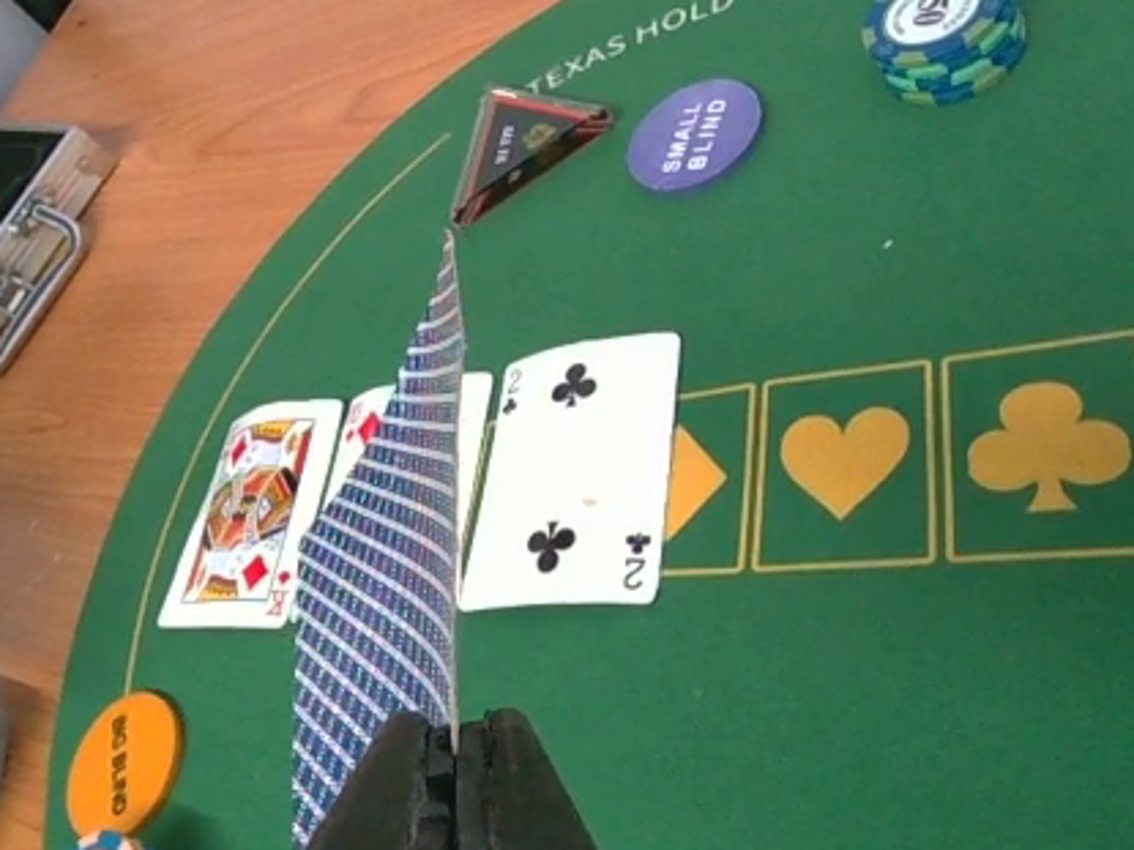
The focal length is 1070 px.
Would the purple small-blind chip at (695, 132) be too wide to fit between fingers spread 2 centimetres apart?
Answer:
Yes.
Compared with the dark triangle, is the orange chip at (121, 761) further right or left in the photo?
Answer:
Left.
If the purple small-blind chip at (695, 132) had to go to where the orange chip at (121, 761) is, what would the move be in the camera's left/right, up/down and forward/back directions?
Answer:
Left by 18.9 centimetres, then down by 20.7 centimetres, then back by 0.5 centimetres.
